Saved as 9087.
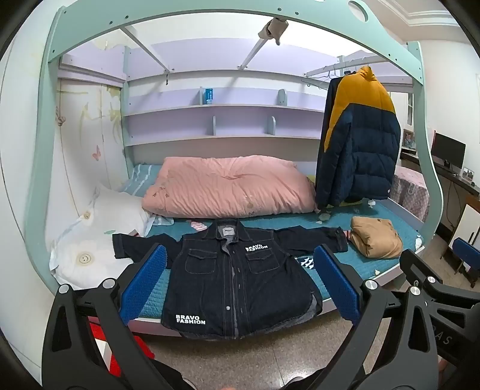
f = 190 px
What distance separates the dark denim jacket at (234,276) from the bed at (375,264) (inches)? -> 25.5 inches.
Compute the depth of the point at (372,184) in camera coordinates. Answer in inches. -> 35.2 inches.
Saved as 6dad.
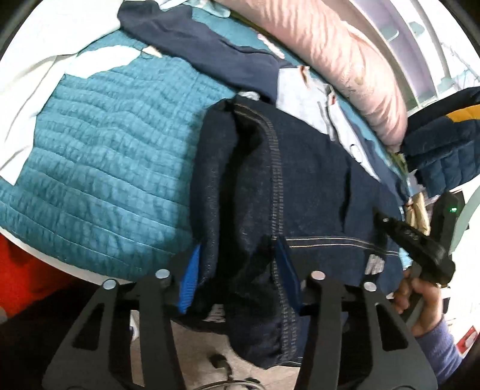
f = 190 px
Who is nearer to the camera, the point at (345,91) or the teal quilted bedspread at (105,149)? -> The teal quilted bedspread at (105,149).
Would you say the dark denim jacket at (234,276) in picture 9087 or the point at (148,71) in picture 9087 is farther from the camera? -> The point at (148,71) in picture 9087.
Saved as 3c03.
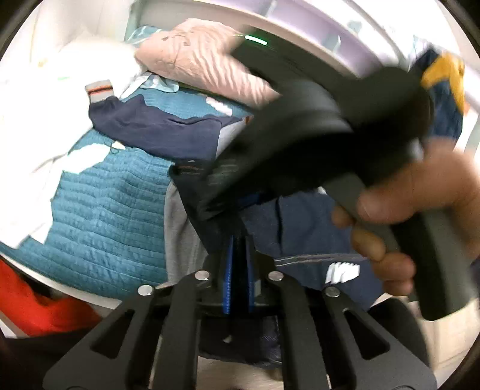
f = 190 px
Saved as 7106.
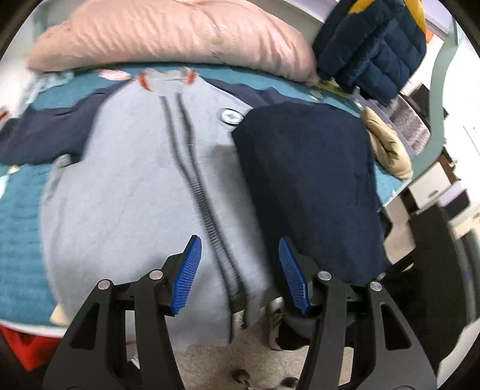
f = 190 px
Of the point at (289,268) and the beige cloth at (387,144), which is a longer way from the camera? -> The beige cloth at (387,144).
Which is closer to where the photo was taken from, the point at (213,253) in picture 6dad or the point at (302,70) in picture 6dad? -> The point at (213,253) in picture 6dad.
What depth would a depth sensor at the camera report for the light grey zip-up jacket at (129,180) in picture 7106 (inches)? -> 7.7 inches.
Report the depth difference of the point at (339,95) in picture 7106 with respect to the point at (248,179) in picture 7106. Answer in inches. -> 23.1 inches.
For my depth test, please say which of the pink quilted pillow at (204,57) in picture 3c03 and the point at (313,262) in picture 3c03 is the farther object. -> The pink quilted pillow at (204,57) in picture 3c03.
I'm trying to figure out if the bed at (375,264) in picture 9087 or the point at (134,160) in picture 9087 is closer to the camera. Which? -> The bed at (375,264) in picture 9087.
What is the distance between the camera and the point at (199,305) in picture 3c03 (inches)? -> 2.4 inches.
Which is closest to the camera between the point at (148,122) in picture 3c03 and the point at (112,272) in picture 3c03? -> The point at (112,272) in picture 3c03.
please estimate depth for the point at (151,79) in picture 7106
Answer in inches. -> 13.3 inches.
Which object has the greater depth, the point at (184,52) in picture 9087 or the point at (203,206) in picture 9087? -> The point at (184,52) in picture 9087.
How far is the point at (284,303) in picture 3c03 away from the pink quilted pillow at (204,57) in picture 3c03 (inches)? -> 24.0 inches.
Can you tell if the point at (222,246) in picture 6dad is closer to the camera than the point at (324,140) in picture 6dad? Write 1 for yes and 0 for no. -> 1
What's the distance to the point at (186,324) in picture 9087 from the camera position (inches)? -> 18.2 inches.
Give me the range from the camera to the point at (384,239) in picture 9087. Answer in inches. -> 25.5 inches.
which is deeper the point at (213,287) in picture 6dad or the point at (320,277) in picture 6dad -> The point at (213,287) in picture 6dad.
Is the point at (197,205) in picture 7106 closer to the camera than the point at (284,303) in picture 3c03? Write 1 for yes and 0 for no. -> 0
